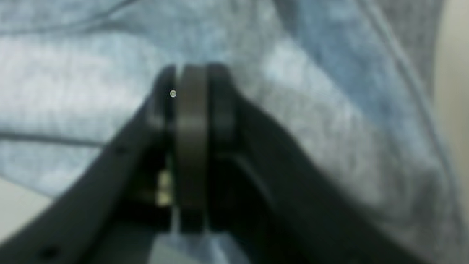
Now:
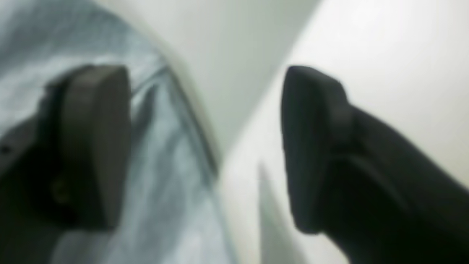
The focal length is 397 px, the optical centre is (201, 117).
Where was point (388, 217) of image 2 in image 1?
on the gripper
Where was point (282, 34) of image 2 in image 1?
out of view
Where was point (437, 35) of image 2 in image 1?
out of view
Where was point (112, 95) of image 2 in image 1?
on the gripper
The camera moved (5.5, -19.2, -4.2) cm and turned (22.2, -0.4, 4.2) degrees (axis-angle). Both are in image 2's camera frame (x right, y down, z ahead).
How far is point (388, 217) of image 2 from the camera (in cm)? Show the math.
In image 1: it moves with the camera, so can't triangulate
Depth by eye ≈ 6.8 cm
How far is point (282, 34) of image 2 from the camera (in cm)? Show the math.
In image 1: out of view, so can't triangulate
Depth by eye ≈ 16.8 cm
